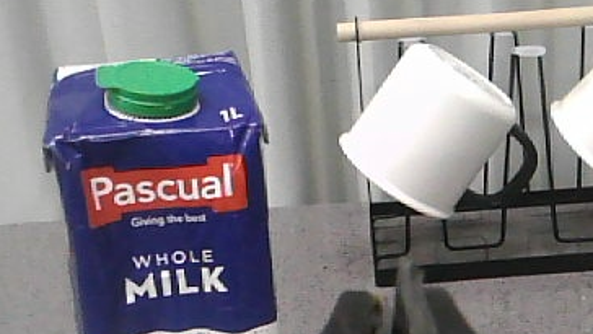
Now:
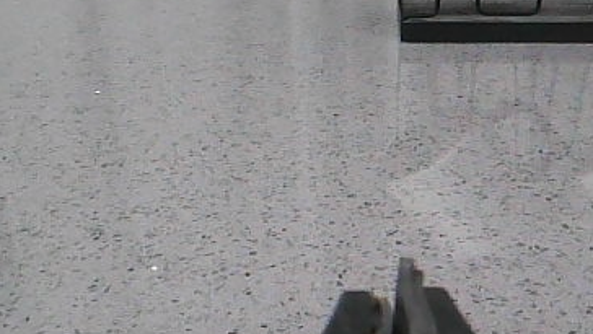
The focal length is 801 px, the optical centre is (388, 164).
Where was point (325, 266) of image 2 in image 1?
out of view
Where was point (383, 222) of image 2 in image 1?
out of view
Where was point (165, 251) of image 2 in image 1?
out of view
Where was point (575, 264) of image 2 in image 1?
out of view
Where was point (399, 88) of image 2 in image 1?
out of view
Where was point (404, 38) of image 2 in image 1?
[379, 281]
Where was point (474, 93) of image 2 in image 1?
out of view
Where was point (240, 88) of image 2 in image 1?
out of view
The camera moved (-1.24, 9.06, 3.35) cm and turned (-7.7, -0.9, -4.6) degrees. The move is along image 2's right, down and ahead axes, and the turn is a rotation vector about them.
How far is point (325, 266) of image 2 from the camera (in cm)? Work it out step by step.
Same point in image 1: out of view, so can't triangulate
Estimated depth: about 28.7 cm
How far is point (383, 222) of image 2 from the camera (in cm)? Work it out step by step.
Same point in image 1: out of view, so can't triangulate
Estimated depth: about 31.7 cm
